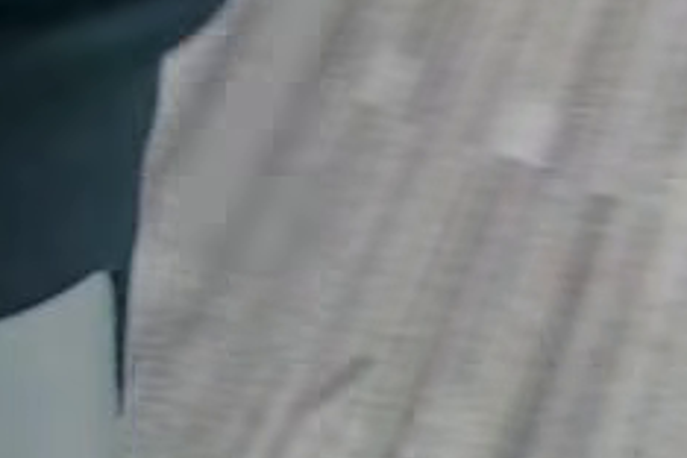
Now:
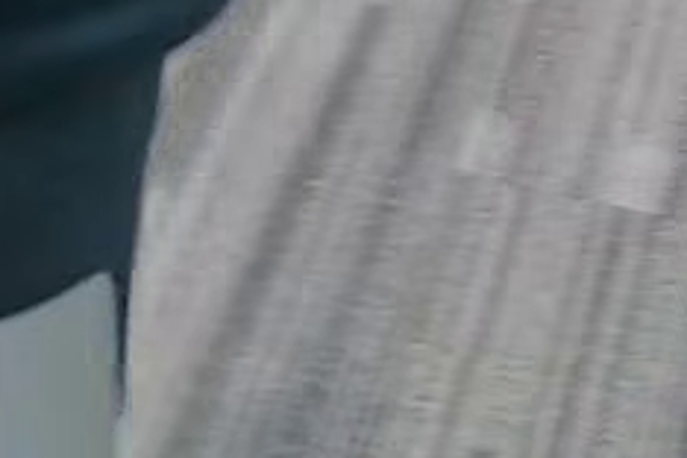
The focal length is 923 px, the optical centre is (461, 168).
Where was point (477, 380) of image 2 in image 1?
[365, 297]
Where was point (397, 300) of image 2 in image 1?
[298, 216]
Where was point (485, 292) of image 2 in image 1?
[381, 219]
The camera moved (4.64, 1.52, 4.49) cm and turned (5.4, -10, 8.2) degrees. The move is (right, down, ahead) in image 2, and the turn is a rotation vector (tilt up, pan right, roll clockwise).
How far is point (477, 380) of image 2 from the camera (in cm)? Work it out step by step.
In image 1: (365, 297)
Lens distortion: small
Without the rotation = (365, 297) rotated by (-5.4, 10, -8.2) degrees = (552, 388)
Parallax in x = 552 - 477 = 75 px
Pixels from centre = 552 - 461 = 91 px
Depth = (focal length × move right - pixels from centre × move ahead) / parallax = (923 × 4.64 - 91 × 4.49) / 75 = (4282.72 - 408.59) / 75 = 3874.13 / 75 = 51.7 cm
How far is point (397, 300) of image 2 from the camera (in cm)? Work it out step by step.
In image 1: (298, 216)
Lens distortion: small
Without the rotation = (298, 216) rotated by (-5.4, 10, -8.2) degrees = (474, 314)
Parallax in x = 474 - 397 = 77 px
Pixels from centre = 474 - 461 = 13 px
Depth = (focal length × move right - pixels from centre × move ahead) / parallax = (923 × 4.64 - 13 × 4.49) / 77 = (4282.72 - 58.37) / 77 = 4224.35 / 77 = 54.9 cm
